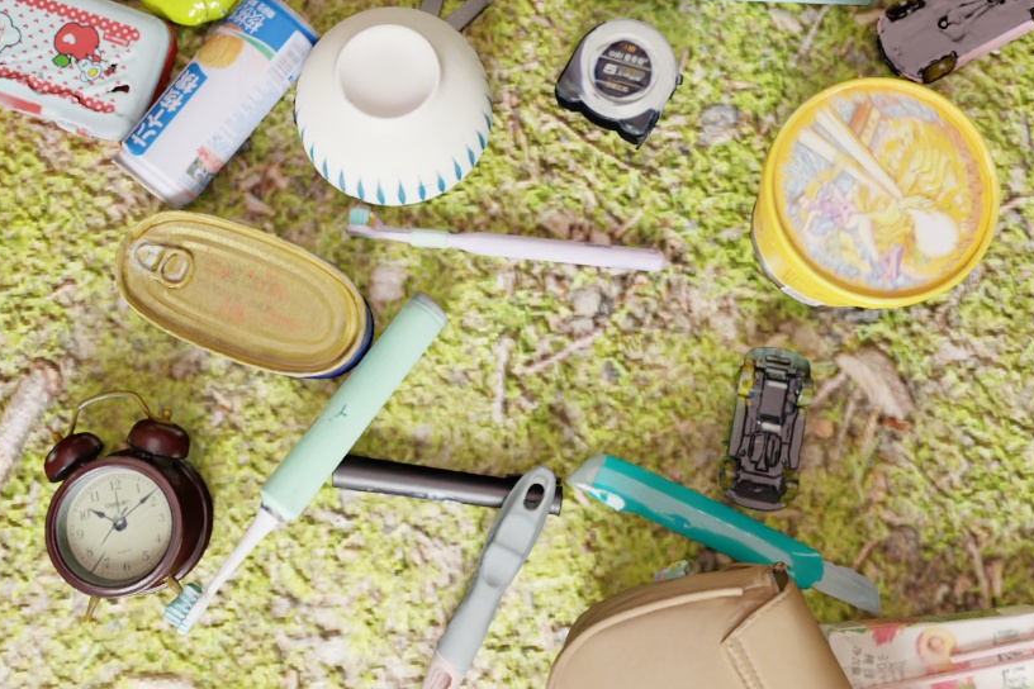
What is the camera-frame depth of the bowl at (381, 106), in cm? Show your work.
Edges: (293, 111), (492, 111)
Actual size across the view: about 11.4 cm
Apparent size = 492 - 293 = 199 px
Focal length: about 1160 px
Depth = focal length * actual size / apparent size = 1160 * 11.4 / 199 = 66.5 cm
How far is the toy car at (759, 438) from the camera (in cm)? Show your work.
Edges: (778, 347), (754, 510)
Actual size across the view: about 9.3 cm
Apparent size = sqrt((778 - 754)^2 + (510 - 347)^2) = 165 px
Depth = focal length * actual size / apparent size = 1160 * 9.3 / 165 = 65.4 cm
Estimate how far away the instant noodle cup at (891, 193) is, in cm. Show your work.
Edges: (754, 204), (1001, 204)
Actual size across the view: about 13.6 cm
Apparent size = 1001 - 754 = 247 px
Depth = focal length * actual size / apparent size = 1160 * 13.6 / 247 = 63.9 cm
